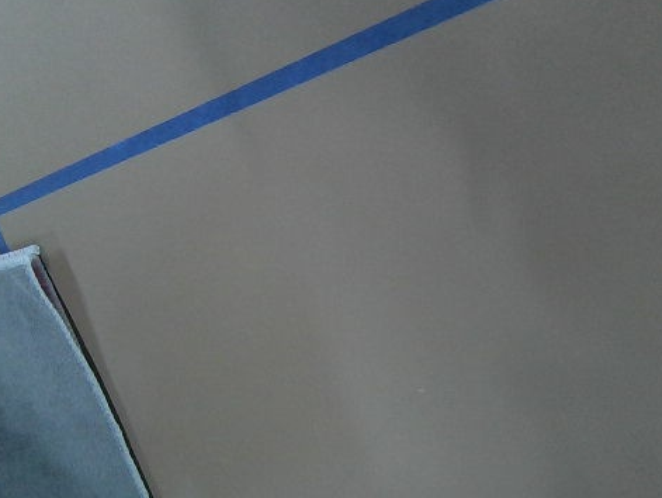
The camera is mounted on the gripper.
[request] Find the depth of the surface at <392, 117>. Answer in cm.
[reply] 28.3
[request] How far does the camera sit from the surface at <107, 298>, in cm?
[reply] 38.8
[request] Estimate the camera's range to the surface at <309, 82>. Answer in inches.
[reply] 11.5
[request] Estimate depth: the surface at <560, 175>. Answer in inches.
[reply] 10.4
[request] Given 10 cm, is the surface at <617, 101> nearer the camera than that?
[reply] no
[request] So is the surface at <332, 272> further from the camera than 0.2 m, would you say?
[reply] yes
